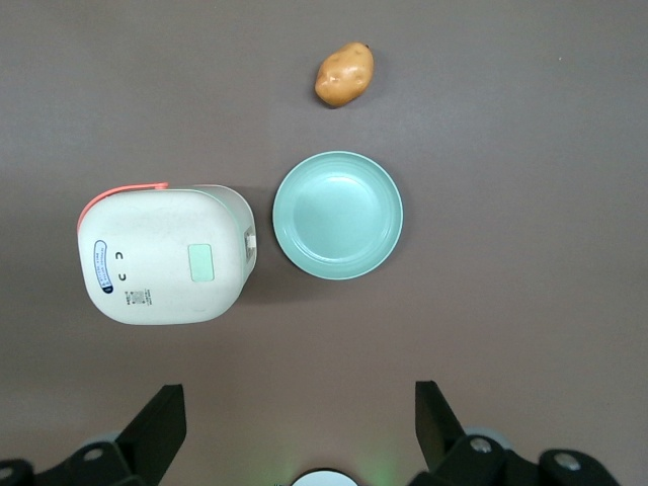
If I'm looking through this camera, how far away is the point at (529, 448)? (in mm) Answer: 713 mm.
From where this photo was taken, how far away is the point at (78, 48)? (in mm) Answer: Close to 570 mm.
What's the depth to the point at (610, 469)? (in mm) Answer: 723 mm from the camera.
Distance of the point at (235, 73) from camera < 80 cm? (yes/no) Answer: yes
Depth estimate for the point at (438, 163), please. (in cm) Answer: 60.6 cm from the camera.
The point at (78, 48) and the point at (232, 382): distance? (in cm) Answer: 58.0 cm or so.
